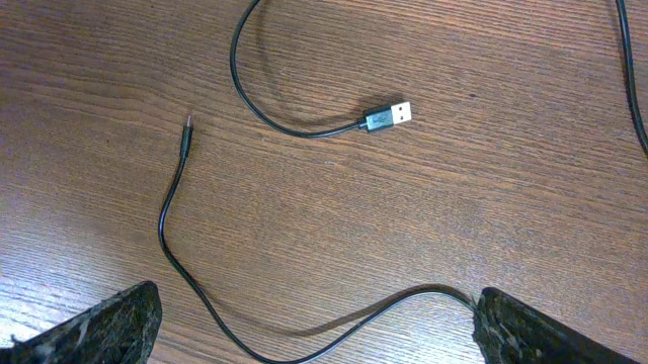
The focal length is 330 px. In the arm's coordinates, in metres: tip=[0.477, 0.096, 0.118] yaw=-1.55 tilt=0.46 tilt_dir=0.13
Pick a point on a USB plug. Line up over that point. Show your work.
USB plug: at (383, 116)
Where the gripper would land: (331, 239)
Error right in the picture: about 0.033 m
Error up in the picture: about 0.079 m
Picture right, in the arm's axes = (cos(yaw), sin(yaw)) = (cos(-1.55), sin(-1.55)) = (0.021, -1.000)
Picture up, in the arm's axes = (-sin(yaw), cos(yaw)) = (1.000, 0.021)
Move = error right * picture right + error up * picture up = 0.033 * (0.021, -1.000) + 0.079 * (1.000, 0.021) = (0.080, -0.031) m
New position = tip + move = (0.477, 0.096) + (0.080, -0.031) = (0.557, 0.065) m
Distance to move = sqrt(0.080^2 + (-0.031)^2) = 0.086 m
Lined up before moving (within 0.02 m)? 0.086 >= 0.02, so no
